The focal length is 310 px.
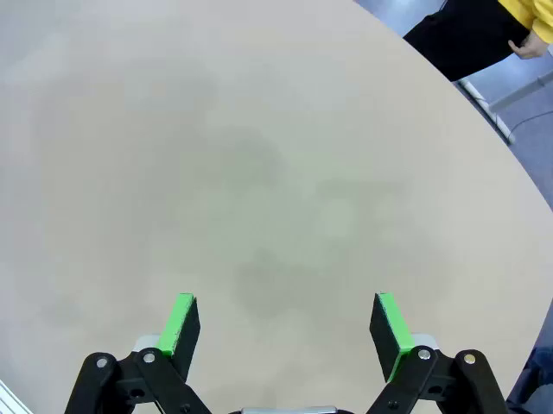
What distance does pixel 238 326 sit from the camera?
25.1 cm

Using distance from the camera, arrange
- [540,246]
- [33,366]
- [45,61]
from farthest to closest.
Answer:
[540,246] > [45,61] > [33,366]

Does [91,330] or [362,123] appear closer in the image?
[91,330]

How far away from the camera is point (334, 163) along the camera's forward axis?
28.5 centimetres

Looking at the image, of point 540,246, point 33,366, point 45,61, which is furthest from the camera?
point 540,246

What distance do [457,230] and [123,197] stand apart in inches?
13.14

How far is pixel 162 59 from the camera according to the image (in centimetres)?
26.8

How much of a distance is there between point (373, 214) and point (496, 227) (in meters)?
0.178

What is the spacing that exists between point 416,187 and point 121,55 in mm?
329

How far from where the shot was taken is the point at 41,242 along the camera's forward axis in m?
0.227

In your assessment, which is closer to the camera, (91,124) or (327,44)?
(91,124)

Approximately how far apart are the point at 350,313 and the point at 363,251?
2.29 inches

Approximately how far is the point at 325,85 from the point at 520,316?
383 mm

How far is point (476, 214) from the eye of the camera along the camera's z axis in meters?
0.311

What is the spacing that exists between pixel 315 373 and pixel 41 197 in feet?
0.987

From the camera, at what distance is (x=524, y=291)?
31.6cm

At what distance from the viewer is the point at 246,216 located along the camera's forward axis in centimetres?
26.4

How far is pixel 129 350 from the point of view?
0.231 m

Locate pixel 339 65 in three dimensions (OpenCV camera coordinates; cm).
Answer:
(6.4, -15.3, 30.1)

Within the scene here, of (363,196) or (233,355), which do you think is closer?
(233,355)

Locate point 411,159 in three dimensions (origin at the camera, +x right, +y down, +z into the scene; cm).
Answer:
(13.8, -5.4, 30.2)

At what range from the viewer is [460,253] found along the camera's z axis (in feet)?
0.985

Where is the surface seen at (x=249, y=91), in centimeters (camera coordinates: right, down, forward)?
(-2.7, -11.3, 27.9)
